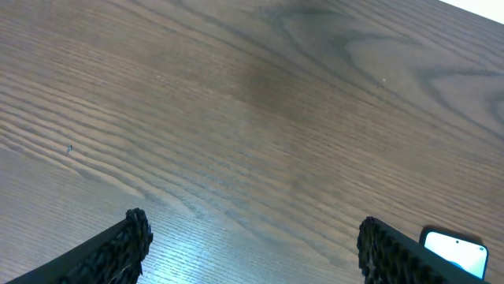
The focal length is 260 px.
Prompt: What two moves in the plane normal to the approach direction would put the TCP in line with the phone seen at (x=455, y=248), in cm?
Response: right 22.8 / down 16.2

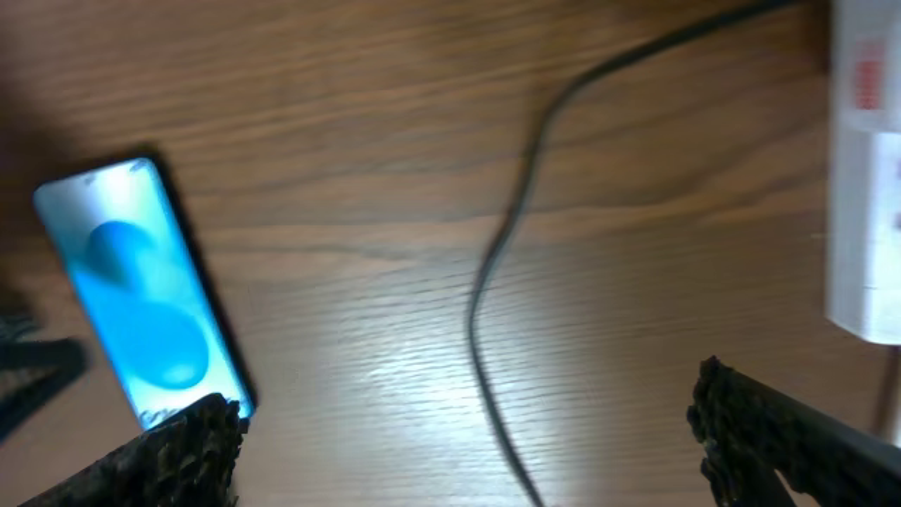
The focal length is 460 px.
Prompt: What two moves in the plane normal to the approach direction would put the TCP in line with the socket seen at (x=863, y=168), in cm?
Response: right 17.7 / up 2.3

